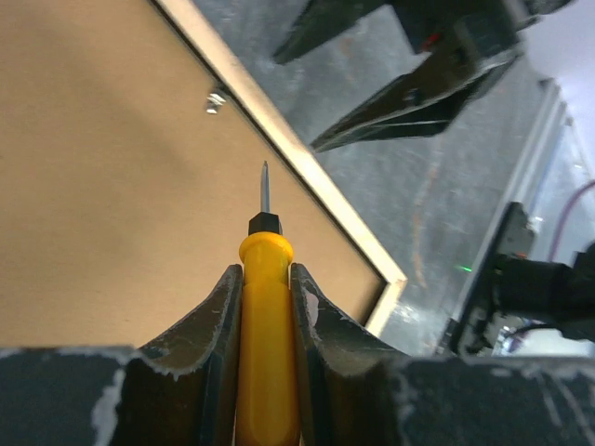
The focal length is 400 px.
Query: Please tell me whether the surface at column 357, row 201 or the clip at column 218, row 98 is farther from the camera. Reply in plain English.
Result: The surface at column 357, row 201 is the more distant one.
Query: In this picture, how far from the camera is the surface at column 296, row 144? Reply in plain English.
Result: Roughly 25.7 cm from the viewpoint.
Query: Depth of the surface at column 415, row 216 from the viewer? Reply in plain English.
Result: Depth: 37.2 cm.
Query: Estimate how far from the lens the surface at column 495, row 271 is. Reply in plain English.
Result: Somewhere near 44.5 cm.
